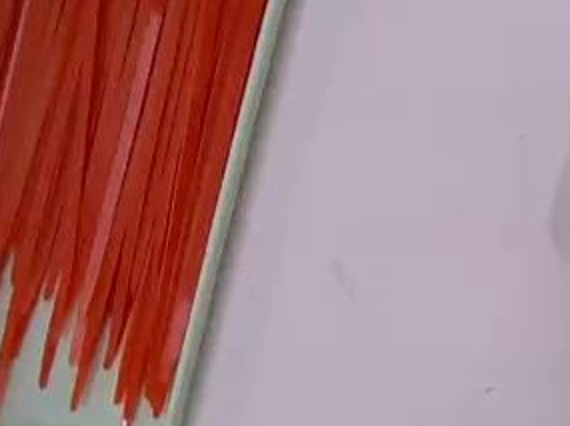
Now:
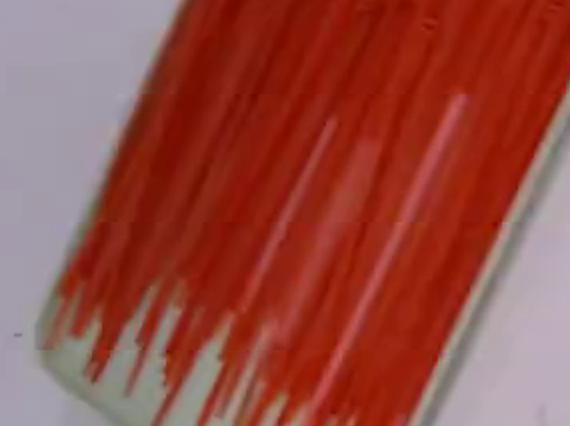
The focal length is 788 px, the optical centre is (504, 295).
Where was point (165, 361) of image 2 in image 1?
out of view
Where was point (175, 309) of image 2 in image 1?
out of view
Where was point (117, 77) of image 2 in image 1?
out of view
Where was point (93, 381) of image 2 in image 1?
out of view
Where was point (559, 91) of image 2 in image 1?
out of view
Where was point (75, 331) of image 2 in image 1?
out of view
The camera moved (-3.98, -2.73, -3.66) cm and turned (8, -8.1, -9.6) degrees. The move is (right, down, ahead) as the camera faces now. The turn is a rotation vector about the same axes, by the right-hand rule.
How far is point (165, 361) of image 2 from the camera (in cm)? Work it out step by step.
In image 1: out of view, so can't triangulate
Depth ≈ 44.5 cm
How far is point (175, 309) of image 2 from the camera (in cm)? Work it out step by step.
In image 1: out of view, so can't triangulate
Depth ≈ 44.6 cm
